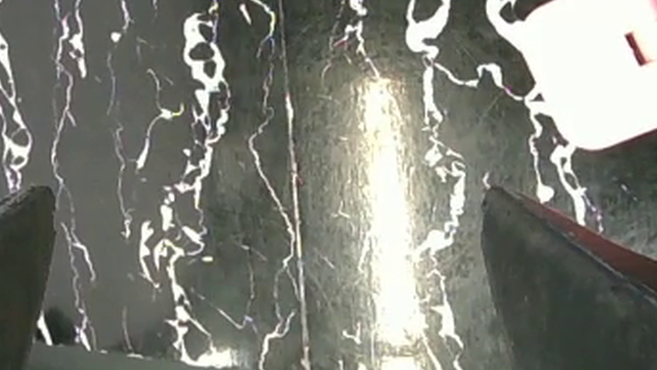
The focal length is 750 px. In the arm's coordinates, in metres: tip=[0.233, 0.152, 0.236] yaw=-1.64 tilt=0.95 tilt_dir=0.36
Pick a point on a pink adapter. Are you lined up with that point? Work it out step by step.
Pink adapter: at (611, 62)
Going straight down, the gripper lands at: (516, 133)
Error right in the picture ≈ 0.042 m
Error up in the picture ≈ 0.031 m
Picture right, in the arm's axes = (cos(yaw), sin(yaw)) = (cos(-1.64), sin(-1.64)) = (-0.069, -0.998)
Picture up, in the arm's axes = (-sin(yaw), cos(yaw)) = (0.998, -0.069)
Move = error right × picture right + error up × picture up = 0.042 × (-0.069, -0.998) + 0.031 × (0.998, -0.069) = (0.028, -0.044) m
New position = tip + move = (0.233, 0.152) + (0.028, -0.044) = (0.261, 0.108) m
Length of the move = √(0.028² + (-0.044)²) = 0.052 m
Lined up (within 0.02 m)? 0.052 ≥ 0.02, so no
